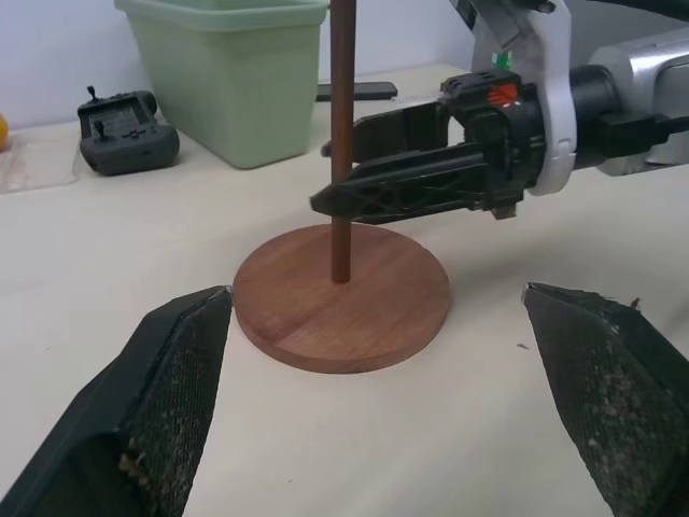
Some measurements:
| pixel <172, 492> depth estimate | 0.07 meters. |
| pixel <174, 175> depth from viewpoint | 0.43 meters. |
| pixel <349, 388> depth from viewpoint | 0.22 meters. |
